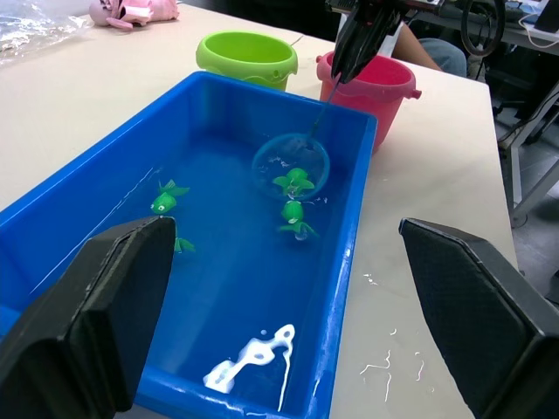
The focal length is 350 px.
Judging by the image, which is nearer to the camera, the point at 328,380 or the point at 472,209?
the point at 328,380

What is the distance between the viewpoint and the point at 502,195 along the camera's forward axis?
421mm

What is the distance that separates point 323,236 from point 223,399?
174mm

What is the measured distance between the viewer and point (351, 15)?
298 mm

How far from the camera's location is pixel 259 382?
20.0cm

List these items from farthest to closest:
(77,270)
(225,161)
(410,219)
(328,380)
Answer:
(225,161)
(328,380)
(410,219)
(77,270)

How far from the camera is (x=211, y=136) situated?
39.6 cm

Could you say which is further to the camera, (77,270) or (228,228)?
(228,228)

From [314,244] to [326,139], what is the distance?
5.03 inches

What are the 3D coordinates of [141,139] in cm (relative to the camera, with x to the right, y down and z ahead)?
(-11.2, -5.9, 28.7)

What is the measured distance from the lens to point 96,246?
7.0 centimetres

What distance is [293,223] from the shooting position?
0.29m

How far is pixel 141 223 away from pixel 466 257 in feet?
0.24

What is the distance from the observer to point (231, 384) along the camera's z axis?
197mm

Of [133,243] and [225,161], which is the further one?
[225,161]

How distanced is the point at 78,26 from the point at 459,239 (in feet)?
2.50

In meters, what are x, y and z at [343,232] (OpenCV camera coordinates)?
(0.044, 0.015, 0.221)

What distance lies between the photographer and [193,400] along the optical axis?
0.13 metres

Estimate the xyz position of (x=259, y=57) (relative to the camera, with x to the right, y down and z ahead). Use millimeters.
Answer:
(-22, -214, 479)

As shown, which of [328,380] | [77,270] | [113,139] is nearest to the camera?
[77,270]

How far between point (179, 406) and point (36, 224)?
148mm

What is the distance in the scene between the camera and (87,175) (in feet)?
0.78

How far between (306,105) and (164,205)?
17.1 cm
